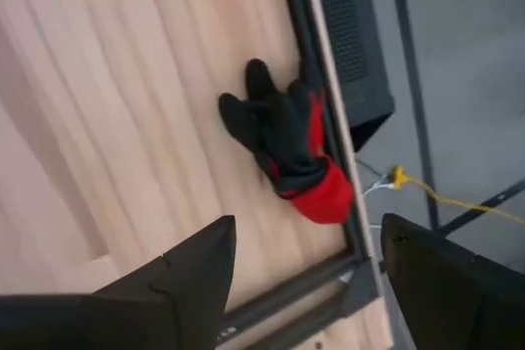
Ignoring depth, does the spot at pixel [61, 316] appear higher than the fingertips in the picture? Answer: no
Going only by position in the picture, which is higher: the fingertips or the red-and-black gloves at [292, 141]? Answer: the red-and-black gloves at [292, 141]
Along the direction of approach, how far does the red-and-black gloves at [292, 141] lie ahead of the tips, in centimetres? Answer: 19.3 centimetres
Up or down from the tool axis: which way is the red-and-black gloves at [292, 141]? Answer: down
